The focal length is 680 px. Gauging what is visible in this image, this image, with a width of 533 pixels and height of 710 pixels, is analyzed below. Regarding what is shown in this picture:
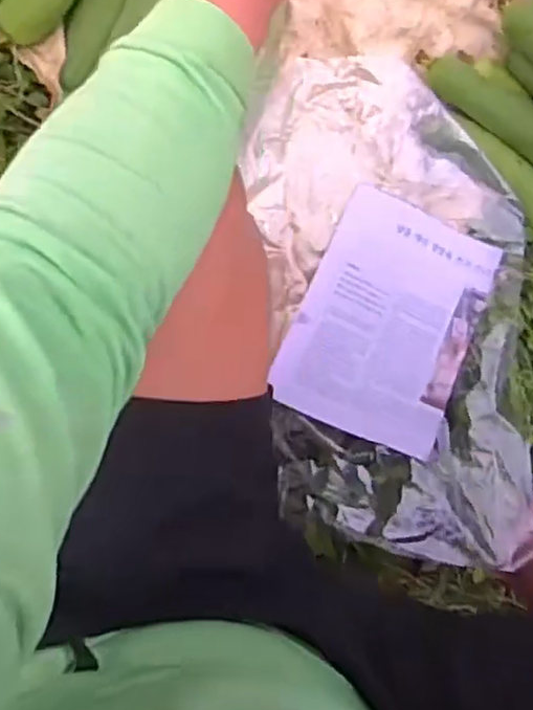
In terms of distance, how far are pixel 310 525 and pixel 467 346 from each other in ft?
0.871

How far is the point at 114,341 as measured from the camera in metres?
0.319

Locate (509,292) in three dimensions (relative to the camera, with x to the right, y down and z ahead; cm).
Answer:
(28.6, -7.3, 77.8)

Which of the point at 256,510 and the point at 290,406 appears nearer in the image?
the point at 256,510

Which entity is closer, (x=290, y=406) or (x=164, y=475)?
(x=164, y=475)

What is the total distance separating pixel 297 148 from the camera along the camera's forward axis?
78.9 cm

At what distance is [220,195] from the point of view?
1.185ft

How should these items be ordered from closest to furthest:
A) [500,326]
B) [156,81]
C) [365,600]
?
[156,81], [365,600], [500,326]

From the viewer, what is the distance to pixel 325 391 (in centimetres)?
79.2

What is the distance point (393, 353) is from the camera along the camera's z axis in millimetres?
788

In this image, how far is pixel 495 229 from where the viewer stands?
2.568 ft

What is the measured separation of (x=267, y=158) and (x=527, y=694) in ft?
1.901

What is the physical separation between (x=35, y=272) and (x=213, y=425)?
0.808 ft

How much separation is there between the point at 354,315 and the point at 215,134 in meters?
0.472

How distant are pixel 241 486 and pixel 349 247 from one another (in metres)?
0.355

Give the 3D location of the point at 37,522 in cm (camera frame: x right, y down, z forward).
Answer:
(-7.8, 5.6, 25.8)

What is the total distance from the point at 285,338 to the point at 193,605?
1.136ft

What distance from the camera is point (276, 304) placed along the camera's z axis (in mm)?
803

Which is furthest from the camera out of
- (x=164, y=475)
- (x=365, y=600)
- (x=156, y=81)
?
(x=365, y=600)

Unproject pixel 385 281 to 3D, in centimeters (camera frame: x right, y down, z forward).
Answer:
(14.2, -8.8, 79.2)

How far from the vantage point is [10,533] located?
24.7cm

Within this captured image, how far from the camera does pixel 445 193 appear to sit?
78.8cm

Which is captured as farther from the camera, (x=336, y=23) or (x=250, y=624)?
(x=336, y=23)
